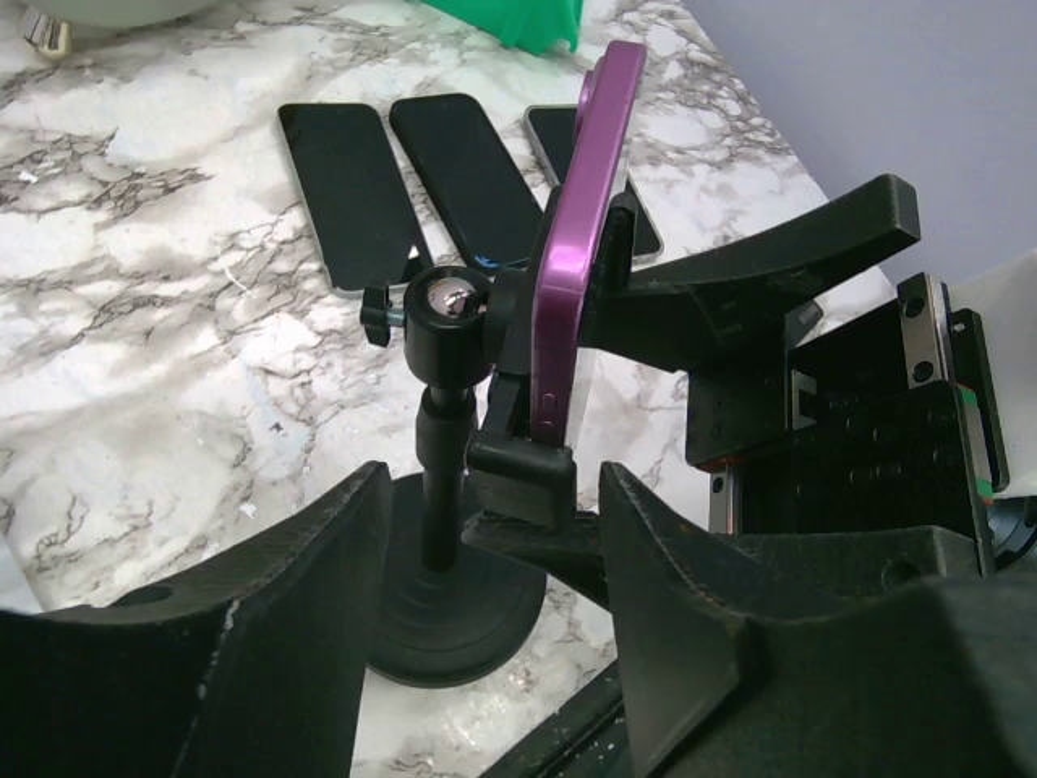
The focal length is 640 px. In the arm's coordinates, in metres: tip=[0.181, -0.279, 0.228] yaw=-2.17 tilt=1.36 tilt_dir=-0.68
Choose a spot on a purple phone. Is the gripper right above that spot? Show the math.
Purple phone: pixel (610, 85)
Going straight down, the gripper lands at: (495, 477)
Offset right in the image ≈ -0.003 m
Offset up in the image ≈ 0.054 m
Image right, in the arm's axes = (cos(yaw), sin(yaw)) = (cos(-2.17), sin(-2.17)) = (-0.564, -0.826)
Image up, in the arm's axes = (-sin(yaw), cos(yaw)) = (0.826, -0.564)
Move = offset right × image right + offset up × image up = -0.003 × (-0.564, -0.826) + 0.054 × (0.826, -0.564) = (0.046, -0.028) m
Target = tip + move = (0.181, -0.279) + (0.046, -0.028) = (0.227, -0.307) m
Distance to move = √(0.046² + (-0.028)²) = 0.054 m
Lined up (within 0.02 m)? 0.054 ≥ 0.02, so no
